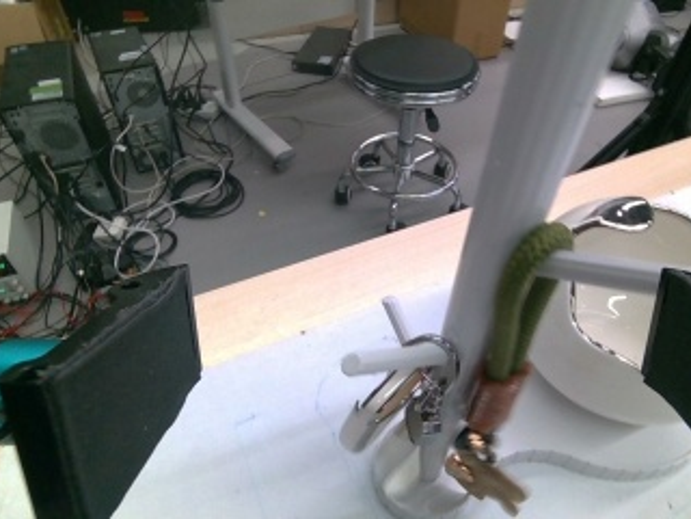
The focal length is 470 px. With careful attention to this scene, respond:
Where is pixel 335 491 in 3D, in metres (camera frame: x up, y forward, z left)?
(-0.132, 0.266, 0.005)

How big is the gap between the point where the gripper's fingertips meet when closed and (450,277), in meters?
0.27

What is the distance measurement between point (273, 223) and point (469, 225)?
4.222 feet

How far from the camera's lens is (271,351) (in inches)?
13.04

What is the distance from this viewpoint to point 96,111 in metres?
1.42

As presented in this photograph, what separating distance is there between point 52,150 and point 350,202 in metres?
0.81

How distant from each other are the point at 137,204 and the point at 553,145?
1.49m

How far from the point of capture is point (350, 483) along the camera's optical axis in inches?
10.59

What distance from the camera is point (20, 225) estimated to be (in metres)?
1.21

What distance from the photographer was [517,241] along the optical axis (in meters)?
0.12

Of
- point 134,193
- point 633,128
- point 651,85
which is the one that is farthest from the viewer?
point 651,85

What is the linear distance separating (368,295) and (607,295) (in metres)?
0.18

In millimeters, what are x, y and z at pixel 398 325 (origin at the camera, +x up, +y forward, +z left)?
(-31, 219, -25)

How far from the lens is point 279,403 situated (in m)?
0.30

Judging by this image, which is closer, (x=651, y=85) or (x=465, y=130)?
(x=465, y=130)

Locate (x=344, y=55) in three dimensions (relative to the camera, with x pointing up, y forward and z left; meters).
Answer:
(0.916, 2.101, 0.002)

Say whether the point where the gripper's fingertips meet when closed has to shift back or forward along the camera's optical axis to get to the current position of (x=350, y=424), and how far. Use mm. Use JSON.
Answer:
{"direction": "forward", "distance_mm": 74}

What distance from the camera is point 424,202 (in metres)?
1.45

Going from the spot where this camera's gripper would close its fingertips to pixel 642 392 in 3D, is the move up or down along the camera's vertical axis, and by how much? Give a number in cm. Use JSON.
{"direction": "down", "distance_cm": 5.9}

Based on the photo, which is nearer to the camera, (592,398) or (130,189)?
(592,398)

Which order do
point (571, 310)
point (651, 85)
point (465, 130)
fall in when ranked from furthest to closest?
1. point (651, 85)
2. point (465, 130)
3. point (571, 310)

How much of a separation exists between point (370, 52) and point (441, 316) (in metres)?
0.95

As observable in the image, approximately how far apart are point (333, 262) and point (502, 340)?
0.912ft

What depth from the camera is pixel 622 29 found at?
9.3 centimetres

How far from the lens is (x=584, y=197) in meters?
0.47

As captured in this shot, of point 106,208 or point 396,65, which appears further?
point 106,208

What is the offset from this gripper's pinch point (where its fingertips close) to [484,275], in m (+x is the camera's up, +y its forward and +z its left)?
(0.003, 0.022, -0.024)
